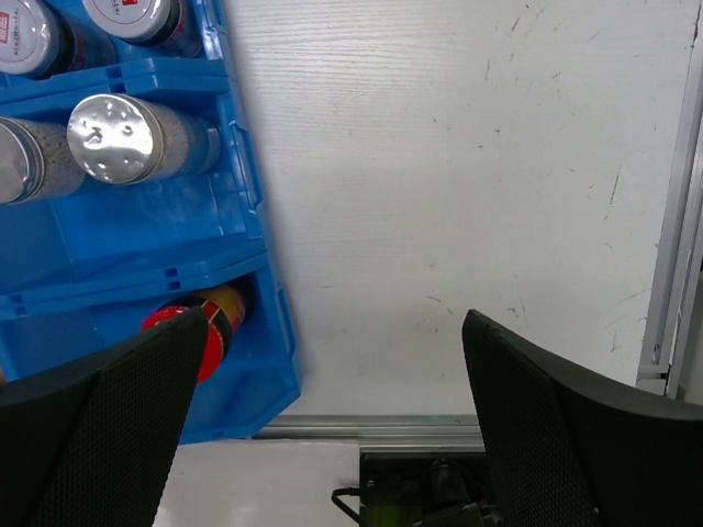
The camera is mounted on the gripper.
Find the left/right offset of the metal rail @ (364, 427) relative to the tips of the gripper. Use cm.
Just about 2.0 cm right.
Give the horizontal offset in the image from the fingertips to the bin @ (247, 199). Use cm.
Just about 8.8 cm left.
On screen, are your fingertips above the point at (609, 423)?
Yes.
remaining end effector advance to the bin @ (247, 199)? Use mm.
210 mm from the fingertips.
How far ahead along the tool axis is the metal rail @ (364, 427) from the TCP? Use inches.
The metal rail @ (364, 427): 3.7 in.
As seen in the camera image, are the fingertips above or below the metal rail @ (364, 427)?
In the camera image, the fingertips are above the metal rail @ (364, 427).
